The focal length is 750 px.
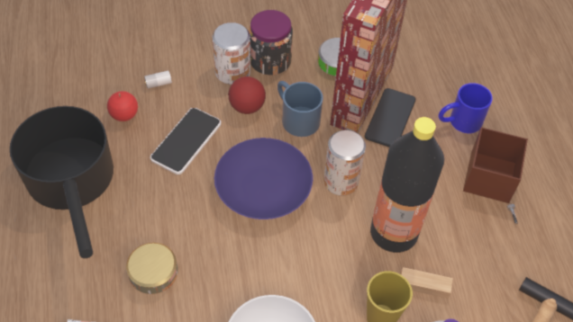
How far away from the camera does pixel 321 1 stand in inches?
66.91

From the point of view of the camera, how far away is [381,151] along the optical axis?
146.0 centimetres

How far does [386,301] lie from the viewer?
4.124ft

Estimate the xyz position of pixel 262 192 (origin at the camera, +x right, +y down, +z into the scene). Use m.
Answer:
(-0.044, 0.059, 1.393)

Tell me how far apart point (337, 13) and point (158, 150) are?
0.533 meters

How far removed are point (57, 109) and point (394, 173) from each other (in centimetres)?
64.2

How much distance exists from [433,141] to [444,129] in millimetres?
383

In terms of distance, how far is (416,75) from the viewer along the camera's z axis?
1.578 m

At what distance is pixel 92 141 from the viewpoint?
1451 mm

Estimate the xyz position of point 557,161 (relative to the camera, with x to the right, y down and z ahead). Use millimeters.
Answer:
(525, 1, 1457)

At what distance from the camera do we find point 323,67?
1563 millimetres

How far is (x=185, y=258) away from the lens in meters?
1.314

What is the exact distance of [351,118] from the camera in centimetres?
144.7

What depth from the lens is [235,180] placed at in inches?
55.31

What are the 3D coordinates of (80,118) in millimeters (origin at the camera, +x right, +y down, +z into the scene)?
(-385, -80, 1403)

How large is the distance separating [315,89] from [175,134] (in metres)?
0.287

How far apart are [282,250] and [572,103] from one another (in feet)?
2.260
